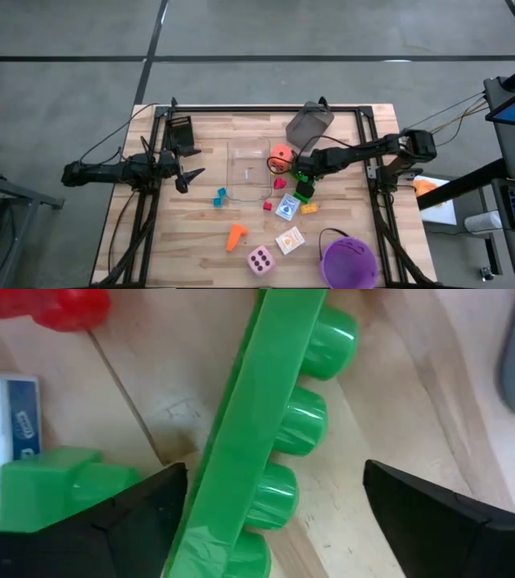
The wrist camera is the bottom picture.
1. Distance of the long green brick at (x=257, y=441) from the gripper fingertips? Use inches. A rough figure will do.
1 inch in a straight line.
